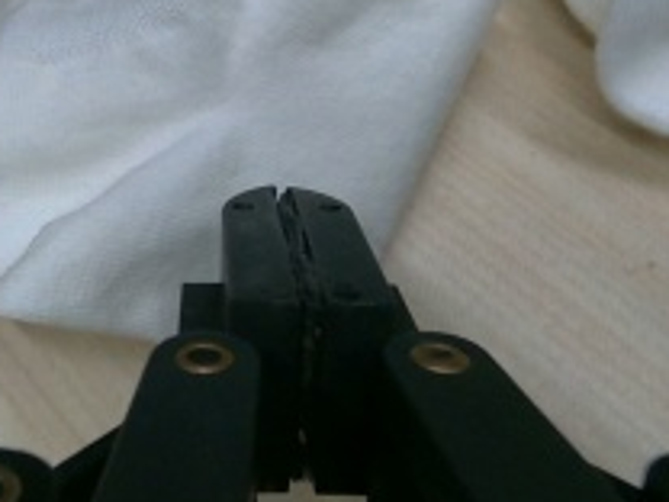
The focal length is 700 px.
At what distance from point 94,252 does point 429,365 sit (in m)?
0.04

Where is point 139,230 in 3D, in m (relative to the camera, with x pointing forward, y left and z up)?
(0.091, 0.026, 0.003)

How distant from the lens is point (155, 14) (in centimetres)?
11.2

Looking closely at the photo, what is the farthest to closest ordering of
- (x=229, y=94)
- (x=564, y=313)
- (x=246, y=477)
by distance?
1. (x=564, y=313)
2. (x=229, y=94)
3. (x=246, y=477)

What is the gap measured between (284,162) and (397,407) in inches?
1.72

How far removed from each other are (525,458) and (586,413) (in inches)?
2.36

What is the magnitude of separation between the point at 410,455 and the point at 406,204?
0.183 feet

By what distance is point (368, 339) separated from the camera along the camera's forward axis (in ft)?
0.24

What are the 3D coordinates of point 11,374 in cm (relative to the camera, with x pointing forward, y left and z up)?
(10.9, 5.3, -2.1)

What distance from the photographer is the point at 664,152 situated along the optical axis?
131mm

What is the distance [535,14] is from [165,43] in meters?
0.07

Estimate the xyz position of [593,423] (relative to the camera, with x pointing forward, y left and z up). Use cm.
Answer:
(11.3, -3.8, -2.5)

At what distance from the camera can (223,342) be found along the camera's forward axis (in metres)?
0.07

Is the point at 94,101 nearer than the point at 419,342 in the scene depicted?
No

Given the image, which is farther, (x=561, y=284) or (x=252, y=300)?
(x=561, y=284)

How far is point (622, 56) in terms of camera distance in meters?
0.12

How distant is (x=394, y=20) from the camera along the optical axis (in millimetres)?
104

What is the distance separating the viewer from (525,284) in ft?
0.40

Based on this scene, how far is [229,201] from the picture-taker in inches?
3.53

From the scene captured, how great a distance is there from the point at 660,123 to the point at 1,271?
0.361 feet

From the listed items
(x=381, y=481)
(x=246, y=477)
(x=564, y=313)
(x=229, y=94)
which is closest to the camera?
(x=246, y=477)

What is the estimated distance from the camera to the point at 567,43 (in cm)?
13.8

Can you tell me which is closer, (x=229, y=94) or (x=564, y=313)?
(x=229, y=94)
